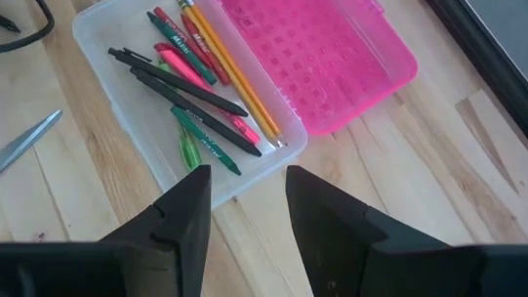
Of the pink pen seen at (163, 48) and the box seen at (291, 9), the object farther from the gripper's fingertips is the box.
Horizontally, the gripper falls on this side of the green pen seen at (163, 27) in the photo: right
